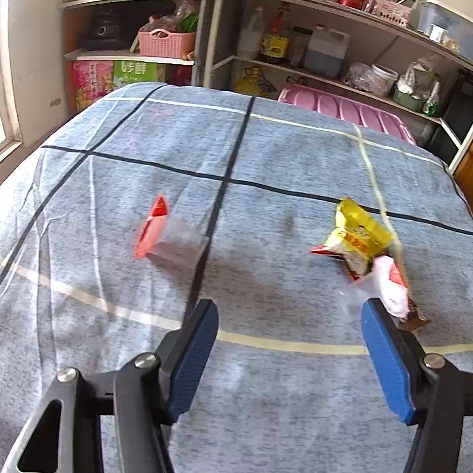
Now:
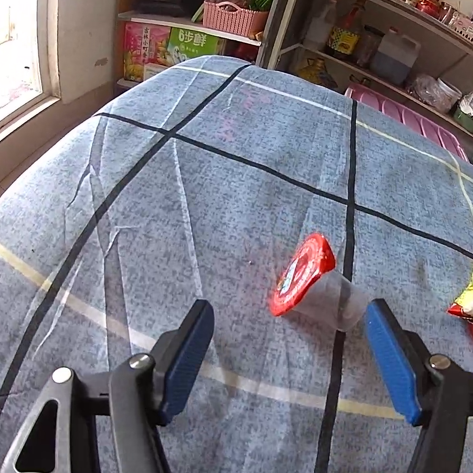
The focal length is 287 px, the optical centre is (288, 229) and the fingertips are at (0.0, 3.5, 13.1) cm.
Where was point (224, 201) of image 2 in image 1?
[121, 191]
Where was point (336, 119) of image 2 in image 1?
[230, 116]
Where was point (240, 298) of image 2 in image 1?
[122, 253]
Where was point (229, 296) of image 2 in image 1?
[114, 252]
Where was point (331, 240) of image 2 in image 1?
[199, 207]
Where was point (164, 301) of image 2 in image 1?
[73, 260]
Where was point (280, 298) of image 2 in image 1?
[143, 247]
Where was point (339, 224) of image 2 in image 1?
[211, 195]
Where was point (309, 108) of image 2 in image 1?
[206, 111]
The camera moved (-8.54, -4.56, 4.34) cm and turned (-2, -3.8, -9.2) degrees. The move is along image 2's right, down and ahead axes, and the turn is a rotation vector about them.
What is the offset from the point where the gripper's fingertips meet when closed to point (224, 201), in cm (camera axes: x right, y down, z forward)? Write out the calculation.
Same point in image 1: (121, 191)
Lens distortion: too large to triangulate
Estimated depth ≈ 19.5 cm
Right of the camera = (x − centre x) × depth / focal length = (224 − 288) × 19.5 / 287 = -4.3 cm
Down from the camera = (y − centre y) × depth / focal length = (201 − 229) × 19.5 / 287 = -1.9 cm
From the fingertips = (right, down, depth) − fingertips = (-4.3, -1.9, 19.5) − (0.0, 3.5, 13.1) = (-4.3, -5.4, 6.4) cm
Would the fingertips close on that exact spot? no
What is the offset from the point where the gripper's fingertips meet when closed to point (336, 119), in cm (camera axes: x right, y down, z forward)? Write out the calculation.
Same point in image 1: (230, 116)
Lens distortion: too large to triangulate
Estimated depth ≈ 32.1 cm
Right of the camera ≈ 5.7 cm
Down from the camera ≈ -13.1 cm
From the fingertips = (right, down, depth) − fingertips = (5.7, -13.1, 32.1) − (0.0, 3.5, 13.1) = (5.7, -16.6, 19.0) cm
Would the fingertips close on that exact spot? no
